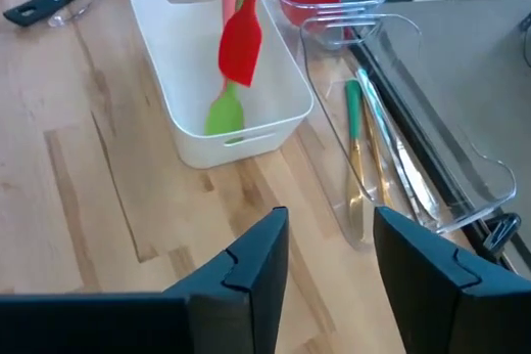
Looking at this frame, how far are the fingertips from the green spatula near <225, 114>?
~10.9 inches
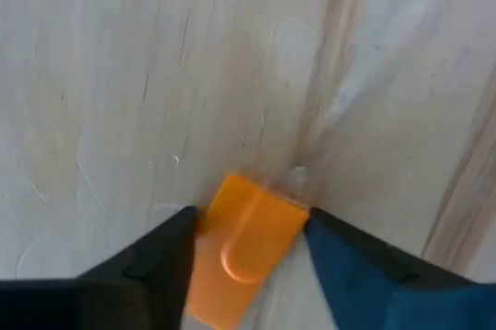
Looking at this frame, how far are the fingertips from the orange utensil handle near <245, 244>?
~0.4 inches
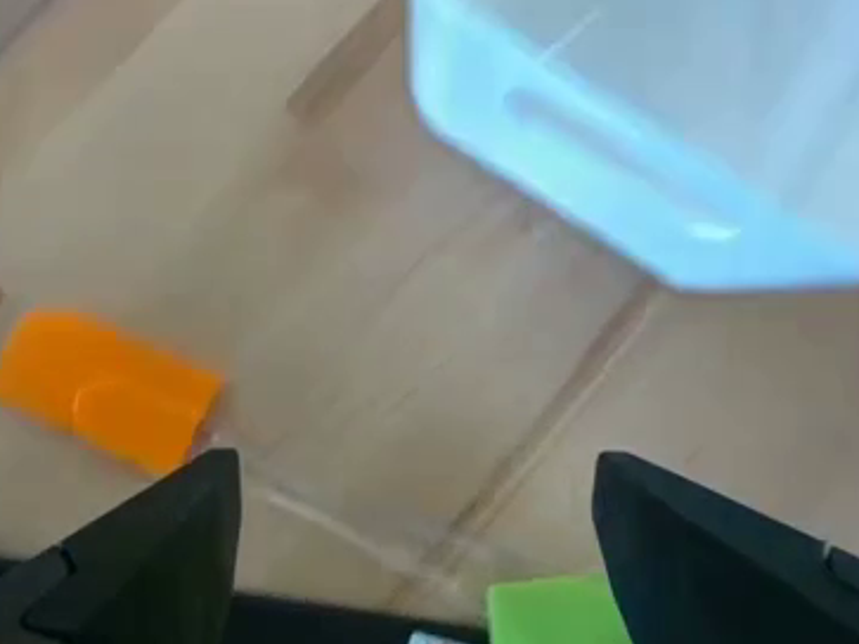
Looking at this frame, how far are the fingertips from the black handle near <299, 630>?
~4.8 inches
